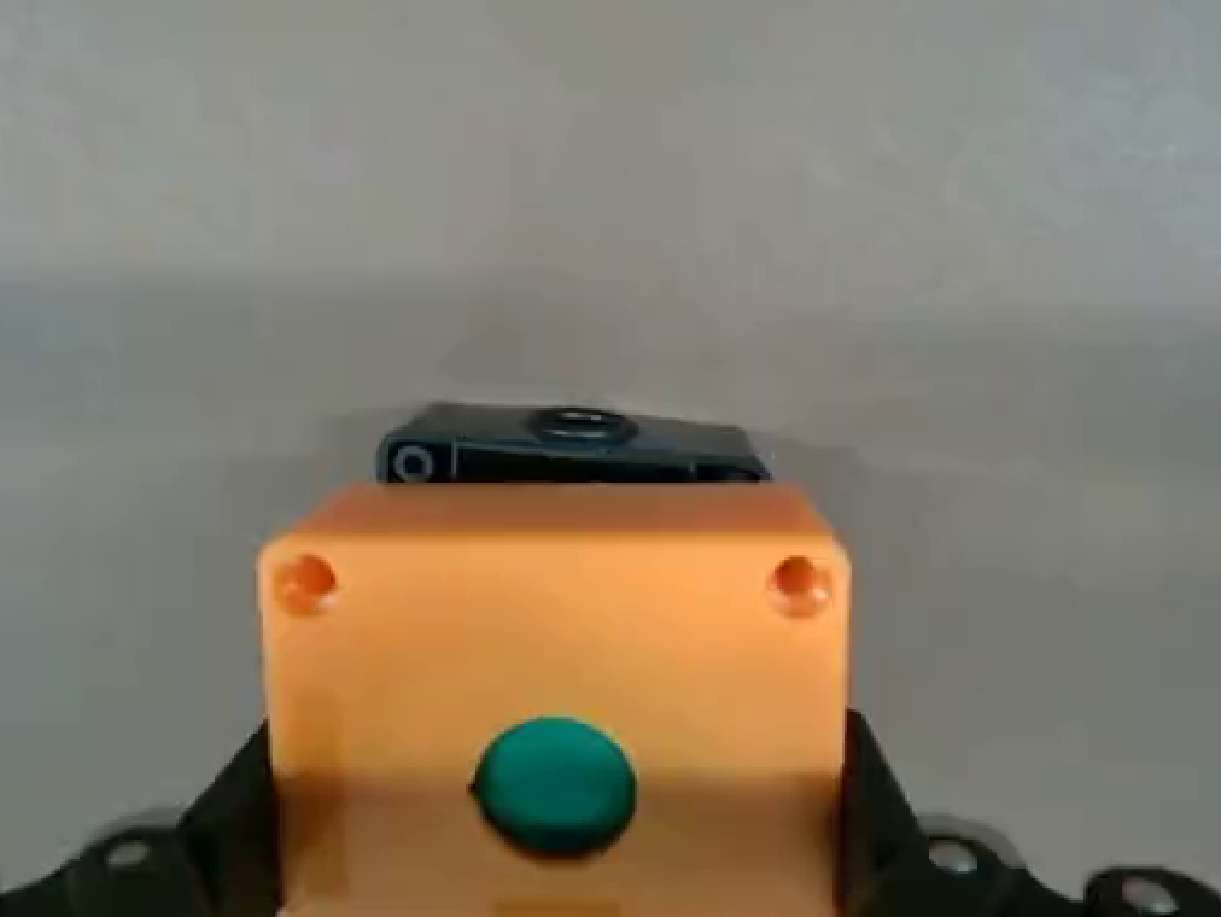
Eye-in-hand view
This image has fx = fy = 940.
Query: Give a pixel on the black block, and its distance along the optical axis in centimetres.
Result: (x=573, y=445), 17.0 cm
